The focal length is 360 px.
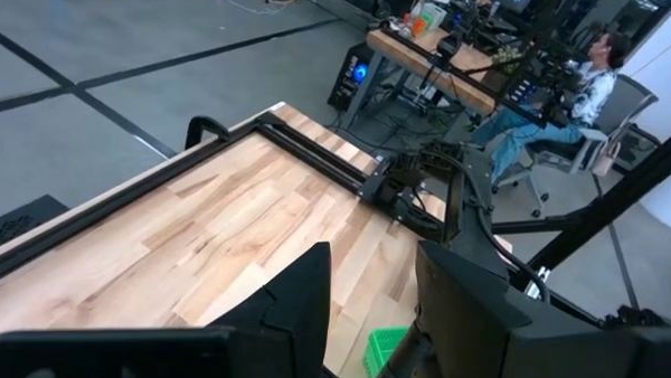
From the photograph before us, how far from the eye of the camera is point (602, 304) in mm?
2598

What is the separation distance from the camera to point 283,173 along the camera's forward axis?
84.4 cm

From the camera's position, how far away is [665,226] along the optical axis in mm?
4270

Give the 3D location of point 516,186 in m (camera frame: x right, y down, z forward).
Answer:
(1.718, -0.027, 3.410)

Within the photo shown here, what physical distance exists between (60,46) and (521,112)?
2.83 m

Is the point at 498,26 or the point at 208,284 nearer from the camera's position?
the point at 208,284

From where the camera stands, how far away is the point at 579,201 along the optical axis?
3603mm

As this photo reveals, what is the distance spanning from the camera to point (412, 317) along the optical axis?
0.68 meters

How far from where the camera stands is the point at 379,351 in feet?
1.71

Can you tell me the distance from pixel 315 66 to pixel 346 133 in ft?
4.12

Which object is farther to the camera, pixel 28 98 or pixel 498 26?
pixel 498 26

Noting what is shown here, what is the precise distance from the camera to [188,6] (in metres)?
3.48

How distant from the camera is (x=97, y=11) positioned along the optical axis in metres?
2.76

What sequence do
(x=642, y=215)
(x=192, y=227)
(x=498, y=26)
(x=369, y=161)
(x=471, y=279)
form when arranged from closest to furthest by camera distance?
(x=471, y=279), (x=192, y=227), (x=369, y=161), (x=498, y=26), (x=642, y=215)

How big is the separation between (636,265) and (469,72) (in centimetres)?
268.6

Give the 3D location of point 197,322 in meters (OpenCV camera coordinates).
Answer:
(-0.201, 0.194, 0.523)

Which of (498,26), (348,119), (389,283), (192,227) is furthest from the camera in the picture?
(498,26)

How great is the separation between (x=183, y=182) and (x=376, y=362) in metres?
0.48

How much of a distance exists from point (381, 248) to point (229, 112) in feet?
6.56

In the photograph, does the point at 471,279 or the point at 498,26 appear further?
the point at 498,26

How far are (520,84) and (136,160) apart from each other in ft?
7.09

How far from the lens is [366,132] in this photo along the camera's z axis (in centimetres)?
283.1

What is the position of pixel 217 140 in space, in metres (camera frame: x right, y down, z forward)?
(-0.264, -0.109, 0.815)
